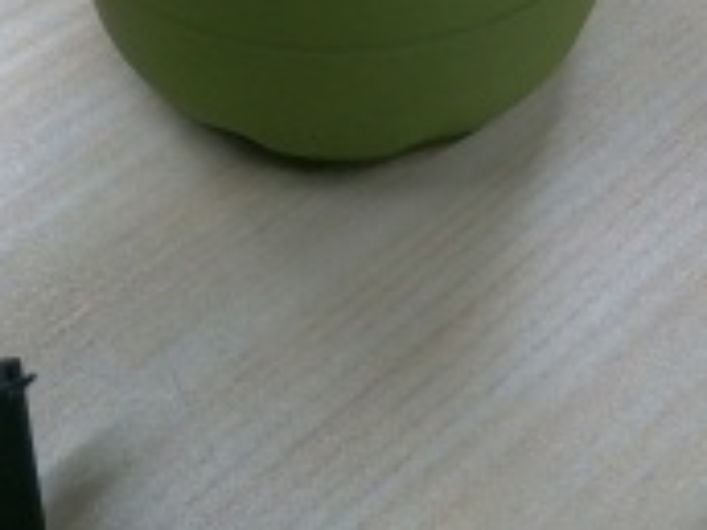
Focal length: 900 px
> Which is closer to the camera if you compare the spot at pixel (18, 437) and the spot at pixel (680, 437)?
spot at pixel (18, 437)
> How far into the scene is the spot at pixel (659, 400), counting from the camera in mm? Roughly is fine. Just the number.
103
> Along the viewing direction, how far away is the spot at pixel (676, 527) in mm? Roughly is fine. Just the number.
95
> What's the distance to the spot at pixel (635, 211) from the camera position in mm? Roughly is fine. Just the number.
117
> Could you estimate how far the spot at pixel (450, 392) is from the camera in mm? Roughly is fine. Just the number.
104
